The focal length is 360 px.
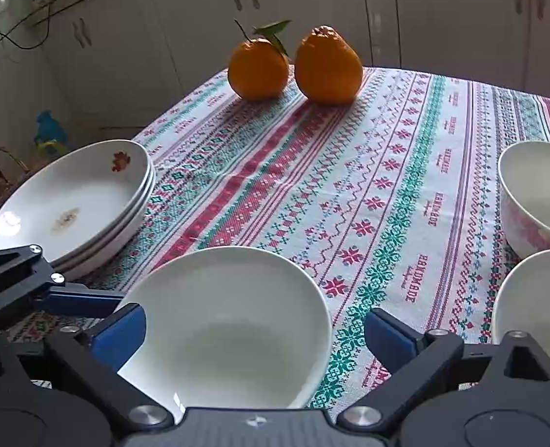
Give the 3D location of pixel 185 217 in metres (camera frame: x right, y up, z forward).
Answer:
(-0.077, 0.005, 0.309)

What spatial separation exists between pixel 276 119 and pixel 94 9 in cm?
132.2

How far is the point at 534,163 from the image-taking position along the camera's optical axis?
0.226m

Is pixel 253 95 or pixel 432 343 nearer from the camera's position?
pixel 432 343

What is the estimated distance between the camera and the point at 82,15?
122.8 cm

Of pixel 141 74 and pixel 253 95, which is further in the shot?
pixel 141 74

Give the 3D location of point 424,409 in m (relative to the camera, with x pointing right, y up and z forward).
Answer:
(0.027, -0.033, 0.056)

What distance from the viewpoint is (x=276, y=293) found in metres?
0.170

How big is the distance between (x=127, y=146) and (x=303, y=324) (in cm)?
27.6

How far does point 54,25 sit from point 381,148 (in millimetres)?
1742

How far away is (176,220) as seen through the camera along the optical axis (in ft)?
1.018

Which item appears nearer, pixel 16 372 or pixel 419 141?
pixel 16 372

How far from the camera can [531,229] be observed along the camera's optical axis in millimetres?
178

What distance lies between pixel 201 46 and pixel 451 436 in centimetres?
134.2

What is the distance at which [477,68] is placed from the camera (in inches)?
33.35

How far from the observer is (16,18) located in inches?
49.24

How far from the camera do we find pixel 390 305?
0.216m

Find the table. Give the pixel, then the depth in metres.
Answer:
(366, 184), 0.303 metres
